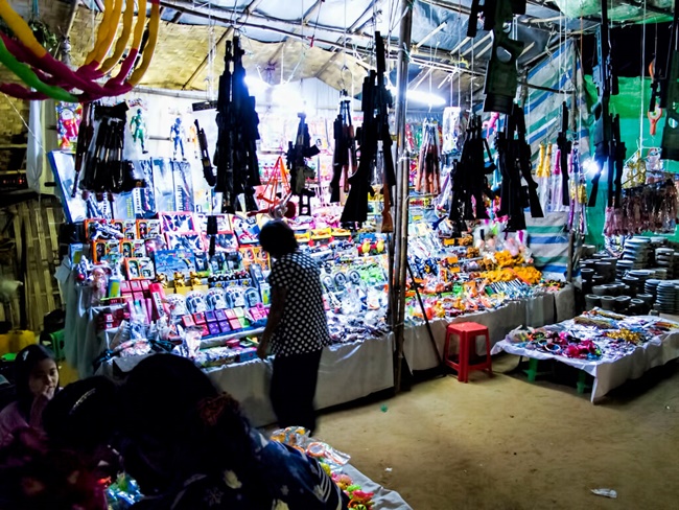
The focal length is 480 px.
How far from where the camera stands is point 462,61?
22.4ft

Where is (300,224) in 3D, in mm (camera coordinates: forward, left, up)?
(6109, 496, 390)

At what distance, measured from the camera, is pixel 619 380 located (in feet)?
15.6

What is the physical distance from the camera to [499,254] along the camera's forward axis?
7441mm

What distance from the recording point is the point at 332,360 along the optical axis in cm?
444

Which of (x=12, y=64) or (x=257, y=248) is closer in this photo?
(x=12, y=64)

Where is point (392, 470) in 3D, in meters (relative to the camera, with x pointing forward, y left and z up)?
(3.45, -0.38, -1.54)

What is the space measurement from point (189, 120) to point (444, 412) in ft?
14.3

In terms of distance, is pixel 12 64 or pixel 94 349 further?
pixel 94 349

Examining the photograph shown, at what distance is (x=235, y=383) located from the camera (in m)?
3.93

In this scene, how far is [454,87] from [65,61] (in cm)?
551

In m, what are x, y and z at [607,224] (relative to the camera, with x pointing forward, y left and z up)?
(5.73, -3.18, 0.37)

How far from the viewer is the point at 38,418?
2.09 m

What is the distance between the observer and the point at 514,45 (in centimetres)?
283

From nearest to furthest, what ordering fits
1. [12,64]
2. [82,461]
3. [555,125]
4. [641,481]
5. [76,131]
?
[82,461], [12,64], [641,481], [76,131], [555,125]

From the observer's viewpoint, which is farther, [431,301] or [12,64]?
[431,301]

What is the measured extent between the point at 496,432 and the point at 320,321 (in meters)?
1.85

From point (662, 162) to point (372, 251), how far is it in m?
3.95

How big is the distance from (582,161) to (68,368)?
7280mm

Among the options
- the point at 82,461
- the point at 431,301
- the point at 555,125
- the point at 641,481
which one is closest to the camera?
the point at 82,461

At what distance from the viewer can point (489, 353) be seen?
5.37 metres

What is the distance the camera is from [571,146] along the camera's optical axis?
5.85m

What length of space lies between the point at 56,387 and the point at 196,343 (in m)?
1.89
